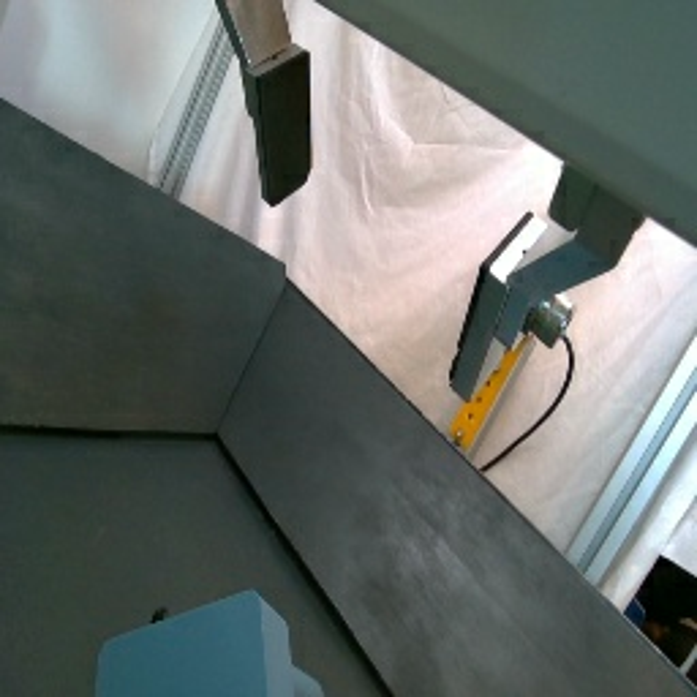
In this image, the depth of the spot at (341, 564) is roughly 42.9 cm.
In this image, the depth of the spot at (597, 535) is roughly 47.6 cm.
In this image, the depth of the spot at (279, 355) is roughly 57.7 cm.
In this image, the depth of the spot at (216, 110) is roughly 96.4 cm.
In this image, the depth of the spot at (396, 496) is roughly 46.9 cm.
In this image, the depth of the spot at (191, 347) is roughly 49.3 cm.
